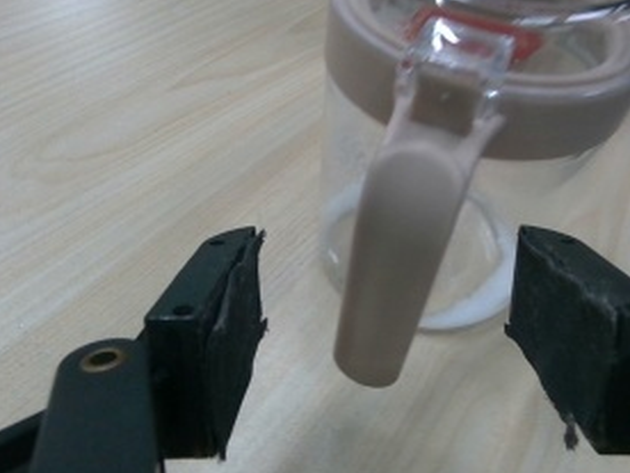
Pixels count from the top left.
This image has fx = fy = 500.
Prompt: What's the distance to the jug near (x=503, y=99) from the camera position, in cm?
Response: 9.3 centimetres.

Prompt: Which sits further from the lens, the handle near (x=402, y=252) or pixel (x=288, y=177)?
Response: Pixel (x=288, y=177).

Prompt: From the jug near (x=503, y=99), how far is the handle near (x=402, y=252), in cm?
Response: 3.6 centimetres.

Prompt: Looking at this photo, what's the depth of pixel (x=83, y=142), in cm?
Response: 22.4 centimetres.

Prompt: Does pixel (x=147, y=58) appear closer to the camera than pixel (x=389, y=334) in this picture?
Response: No.

Prompt: What's the distance from my viewpoint to pixel (x=1, y=451), in cm?
Response: 6.6 centimetres.

Prompt: Find the distance between pixel (x=583, y=97) and the camera. (in cm)
Response: 9.4 centimetres.

